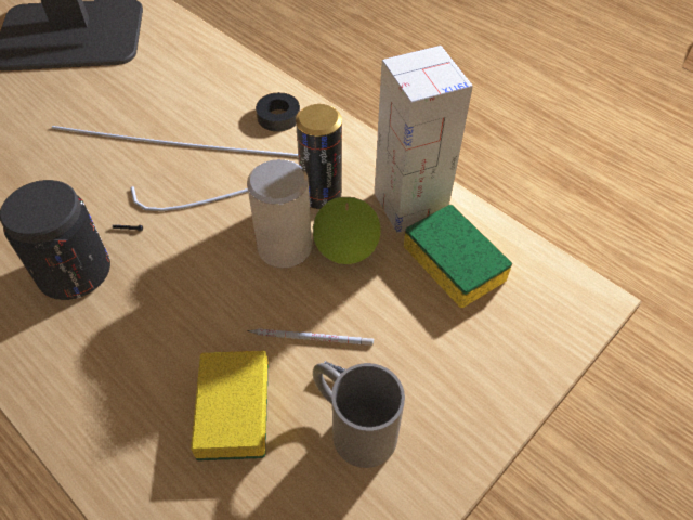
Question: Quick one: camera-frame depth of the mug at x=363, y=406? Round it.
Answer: 68 centimeters.

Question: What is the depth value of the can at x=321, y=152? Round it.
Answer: 76 centimeters.

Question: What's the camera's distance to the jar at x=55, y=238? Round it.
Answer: 68 centimeters.

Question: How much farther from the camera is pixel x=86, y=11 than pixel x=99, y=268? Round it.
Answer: 31 centimeters.

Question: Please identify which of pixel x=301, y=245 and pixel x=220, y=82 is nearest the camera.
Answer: Pixel x=301, y=245.

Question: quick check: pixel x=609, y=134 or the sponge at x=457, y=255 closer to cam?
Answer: The sponge at x=457, y=255.

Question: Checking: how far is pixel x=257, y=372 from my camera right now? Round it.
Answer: 67 centimeters.

